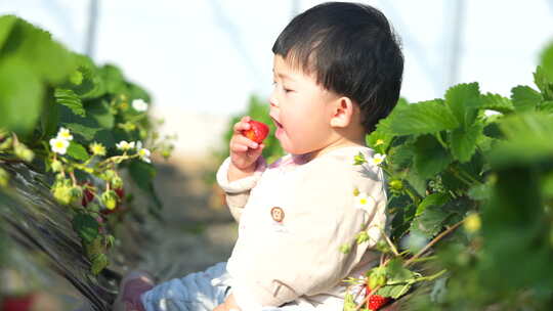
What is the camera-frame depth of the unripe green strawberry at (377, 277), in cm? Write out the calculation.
Edge pixels: (376, 267), (376, 287)
Real span across the view ≈ 2.2 cm
Apparent span = 287 - 267 = 20 px
Focal length ≈ 1720 px
Depth = focal length · real span / apparent span = 1720 · 2.2 / 20 = 189.2 cm
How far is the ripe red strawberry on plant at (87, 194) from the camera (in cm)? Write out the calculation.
Edge pixels: (88, 182), (85, 206)
Real span across the view ≈ 3.0 cm
Apparent span = √((88 - 85)² + (206 - 182)²) = 24 px
Depth = focal length · real span / apparent span = 1720 · 3.0 / 24 = 215.0 cm
